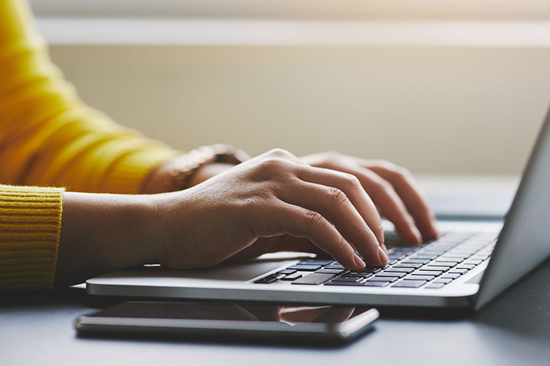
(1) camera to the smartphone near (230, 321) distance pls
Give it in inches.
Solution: 19.0in
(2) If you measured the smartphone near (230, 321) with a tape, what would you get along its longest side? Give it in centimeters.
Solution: 13.1cm
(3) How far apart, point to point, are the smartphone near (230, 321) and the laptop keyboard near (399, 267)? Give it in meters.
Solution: 0.133m
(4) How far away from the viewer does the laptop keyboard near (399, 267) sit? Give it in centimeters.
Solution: 58.9cm
